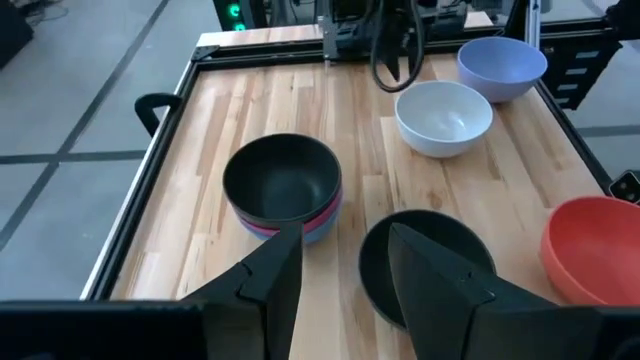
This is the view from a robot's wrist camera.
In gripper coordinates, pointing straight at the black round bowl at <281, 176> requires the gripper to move down.
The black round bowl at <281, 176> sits 490 mm from the camera.
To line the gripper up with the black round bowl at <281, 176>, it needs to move 73 mm to the left.
